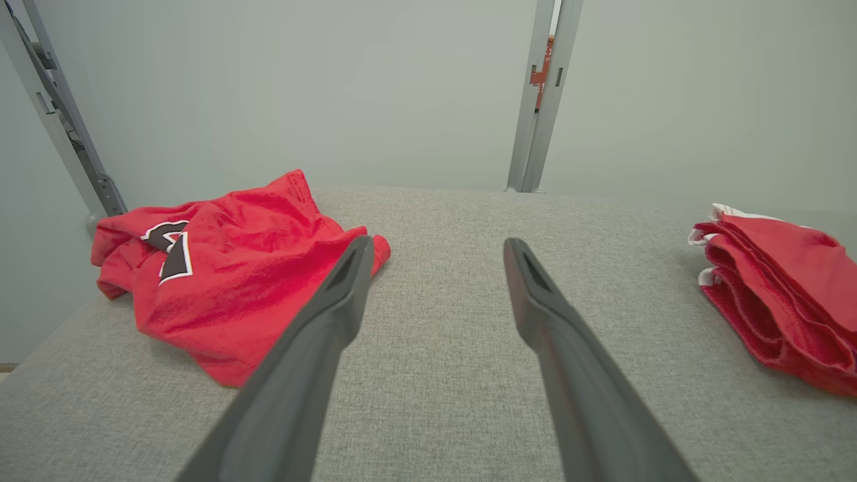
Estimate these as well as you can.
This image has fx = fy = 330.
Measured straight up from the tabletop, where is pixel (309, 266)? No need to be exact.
Approx. 19 mm.
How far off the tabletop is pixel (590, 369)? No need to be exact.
Approx. 136 mm.
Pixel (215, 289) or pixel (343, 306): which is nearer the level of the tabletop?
Pixel (215, 289).
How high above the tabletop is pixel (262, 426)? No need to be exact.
Approx. 136 mm.
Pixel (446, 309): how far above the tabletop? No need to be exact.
Approx. 0 mm.
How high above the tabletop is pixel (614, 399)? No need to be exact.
Approx. 137 mm.
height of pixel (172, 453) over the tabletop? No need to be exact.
Approx. 0 mm.
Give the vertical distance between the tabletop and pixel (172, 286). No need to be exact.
Approx. 47 mm.
